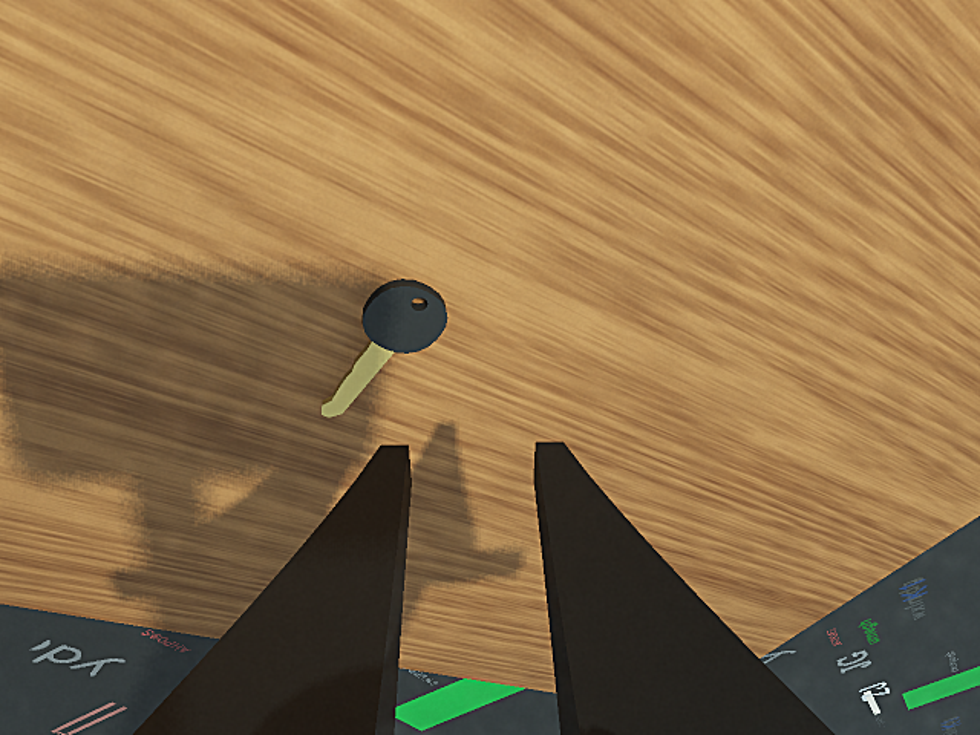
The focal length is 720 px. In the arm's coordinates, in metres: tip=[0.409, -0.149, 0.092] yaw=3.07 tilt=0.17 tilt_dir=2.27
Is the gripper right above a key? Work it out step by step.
Key: pixel (389, 334)
Spot straight below the gripper: (439, 275)
Error right in the image ≈ -0.013 m
Error up in the image ≈ -0.014 m
Image right, in the arm's axes = (cos(yaw), sin(yaw)) = (cos(3.07), sin(3.07)) = (-0.997, 0.072)
Image up, in the arm's axes = (-sin(yaw), cos(yaw)) = (-0.072, -0.997)
Move = error right * image right + error up * image up = -0.013 * (-0.997, 0.072) + (-0.014) * (-0.072, -0.997) = (0.014, 0.013) m
New position = tip + move = (0.409, -0.149) + (0.014, 0.013) = (0.423, -0.136) m
Distance to move = sqrt(0.014^2 + 0.013^2) = 0.019 m
Lined up (within 0.02 m)? 0.019 < 0.02, so yes
